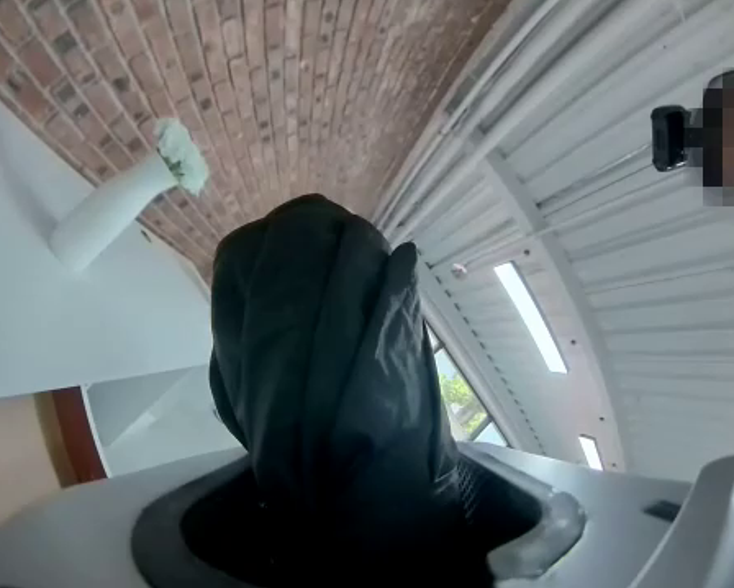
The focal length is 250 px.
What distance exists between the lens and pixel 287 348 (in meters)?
0.076

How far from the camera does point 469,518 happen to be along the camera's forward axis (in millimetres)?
68

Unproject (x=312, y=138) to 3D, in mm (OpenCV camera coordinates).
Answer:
(-258, -751, 1088)

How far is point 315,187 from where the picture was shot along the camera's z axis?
155.7 centimetres

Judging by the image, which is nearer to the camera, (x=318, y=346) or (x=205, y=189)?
(x=318, y=346)

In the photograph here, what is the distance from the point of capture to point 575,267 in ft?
5.466

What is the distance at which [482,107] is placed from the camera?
3.997ft

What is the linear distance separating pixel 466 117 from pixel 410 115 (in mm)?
354

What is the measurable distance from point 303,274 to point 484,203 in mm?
2470

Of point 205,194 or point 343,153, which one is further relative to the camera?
point 343,153

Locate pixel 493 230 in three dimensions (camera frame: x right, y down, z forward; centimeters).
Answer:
(120.5, -63.0, 220.8)

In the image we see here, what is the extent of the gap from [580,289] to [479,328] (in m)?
1.759

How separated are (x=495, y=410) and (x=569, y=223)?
313.9 cm

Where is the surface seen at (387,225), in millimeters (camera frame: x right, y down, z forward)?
(254, -862, 3054)

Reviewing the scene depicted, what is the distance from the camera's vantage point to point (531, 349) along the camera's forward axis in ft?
8.572

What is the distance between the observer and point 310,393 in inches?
2.78

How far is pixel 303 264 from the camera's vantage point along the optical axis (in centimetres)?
8.3

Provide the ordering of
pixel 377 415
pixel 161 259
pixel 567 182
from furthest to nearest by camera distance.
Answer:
1. pixel 567 182
2. pixel 161 259
3. pixel 377 415

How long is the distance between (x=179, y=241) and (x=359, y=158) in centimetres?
118.7

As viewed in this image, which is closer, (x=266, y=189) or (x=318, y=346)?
(x=318, y=346)

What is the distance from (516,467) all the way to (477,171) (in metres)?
2.385

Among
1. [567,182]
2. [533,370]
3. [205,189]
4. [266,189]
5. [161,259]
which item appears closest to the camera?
[161,259]

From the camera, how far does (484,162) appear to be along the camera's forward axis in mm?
1662
